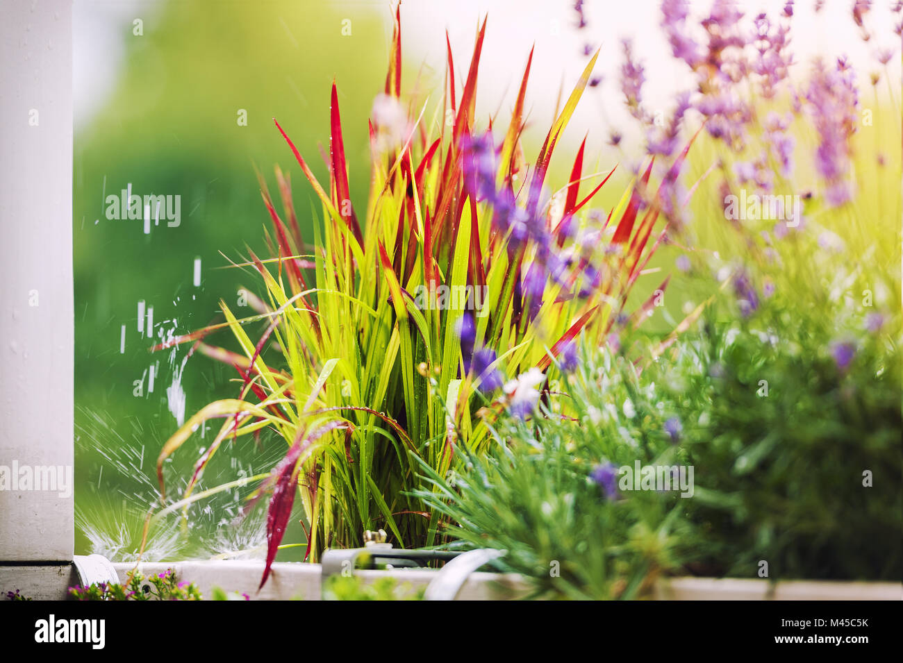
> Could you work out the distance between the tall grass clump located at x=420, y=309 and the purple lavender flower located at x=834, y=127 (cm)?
~33.6 cm
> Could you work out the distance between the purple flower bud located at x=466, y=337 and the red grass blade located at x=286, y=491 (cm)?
~19.0 cm
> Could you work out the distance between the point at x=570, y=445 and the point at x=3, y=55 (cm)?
~58.2 cm
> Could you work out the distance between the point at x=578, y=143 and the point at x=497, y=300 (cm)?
~16.8 cm
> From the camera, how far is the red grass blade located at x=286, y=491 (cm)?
~62.8 cm
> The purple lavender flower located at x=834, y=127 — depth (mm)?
~566 mm
